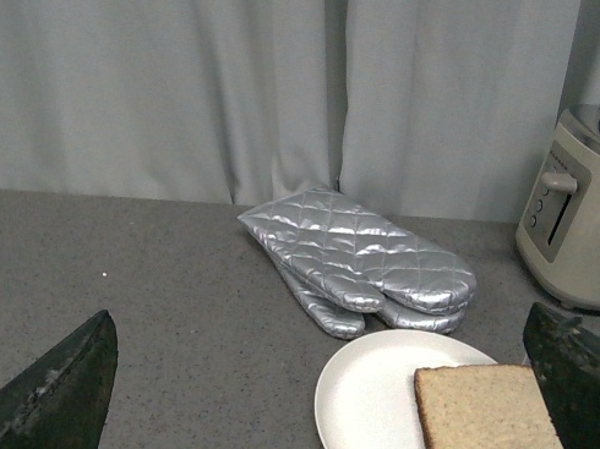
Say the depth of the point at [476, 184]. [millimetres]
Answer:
~673 mm
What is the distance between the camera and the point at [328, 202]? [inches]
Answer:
~25.1 in
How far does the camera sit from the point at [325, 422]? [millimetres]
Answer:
~403 mm
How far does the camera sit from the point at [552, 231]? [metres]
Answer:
~0.544 m
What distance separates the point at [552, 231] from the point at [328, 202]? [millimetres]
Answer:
~257 mm
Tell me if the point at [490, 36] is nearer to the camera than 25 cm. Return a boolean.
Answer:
False
